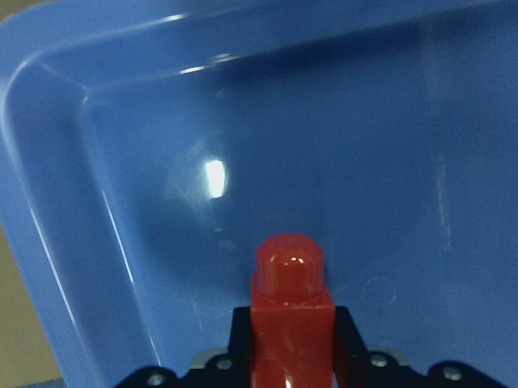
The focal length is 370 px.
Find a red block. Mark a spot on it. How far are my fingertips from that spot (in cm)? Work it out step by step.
Where the fingertips would meet: pixel (290, 329), depth ~ 16.0 cm
Red block: pixel (291, 310), depth ~ 13.3 cm
Ahead = object depth - fingertip depth = 13.3 - 16.0 = -2.7 cm
Right of the fingertips ~ -0.1 cm
Down from the fingertips ~ -1.7 cm
Distance = sqrt(ahead**2 + right**2 + down**2) = sqrt((-2.7)**2 + (-0.1)**2 + (-1.7)**2) = 3.2 cm
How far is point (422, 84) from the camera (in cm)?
16.9
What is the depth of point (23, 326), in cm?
19.7
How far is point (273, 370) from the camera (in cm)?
13.7
